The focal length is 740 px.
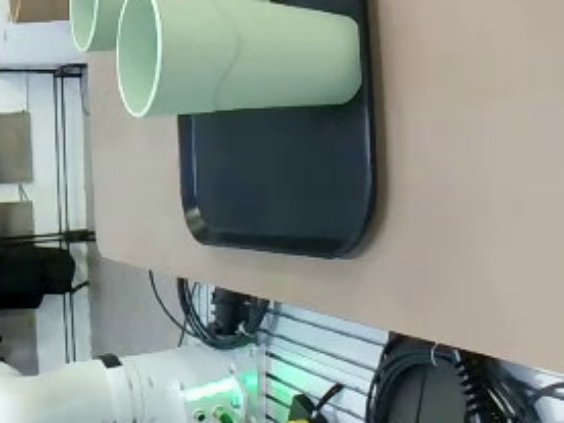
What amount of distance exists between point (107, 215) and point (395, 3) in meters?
0.710

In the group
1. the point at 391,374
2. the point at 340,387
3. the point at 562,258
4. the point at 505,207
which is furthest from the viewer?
the point at 340,387

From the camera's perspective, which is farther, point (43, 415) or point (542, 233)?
point (43, 415)

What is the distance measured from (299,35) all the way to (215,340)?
608 mm

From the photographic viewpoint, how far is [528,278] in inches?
15.63

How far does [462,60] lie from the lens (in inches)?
17.06

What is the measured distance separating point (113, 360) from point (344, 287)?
53.5 cm

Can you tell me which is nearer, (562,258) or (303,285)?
(562,258)

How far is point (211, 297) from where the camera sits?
1041 millimetres

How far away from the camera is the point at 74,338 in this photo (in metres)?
4.182

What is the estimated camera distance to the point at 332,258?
1.801ft

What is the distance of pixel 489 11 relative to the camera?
1.347 feet

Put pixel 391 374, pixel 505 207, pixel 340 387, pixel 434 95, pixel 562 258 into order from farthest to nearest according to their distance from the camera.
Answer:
pixel 340 387 → pixel 391 374 → pixel 434 95 → pixel 505 207 → pixel 562 258

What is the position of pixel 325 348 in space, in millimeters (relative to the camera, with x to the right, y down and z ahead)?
(53, 158, 852)

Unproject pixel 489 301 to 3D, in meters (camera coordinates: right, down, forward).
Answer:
(0.123, 0.051, 0.424)

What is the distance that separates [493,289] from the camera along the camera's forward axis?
422 mm

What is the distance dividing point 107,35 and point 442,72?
0.892 ft

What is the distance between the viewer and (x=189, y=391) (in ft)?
3.194

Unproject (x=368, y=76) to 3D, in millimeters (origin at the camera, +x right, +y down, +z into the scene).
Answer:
(62, -94, 510)

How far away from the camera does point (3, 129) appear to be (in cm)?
404.1

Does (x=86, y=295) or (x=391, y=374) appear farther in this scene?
(x=86, y=295)

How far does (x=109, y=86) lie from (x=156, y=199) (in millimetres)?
243

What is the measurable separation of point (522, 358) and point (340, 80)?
0.750 ft
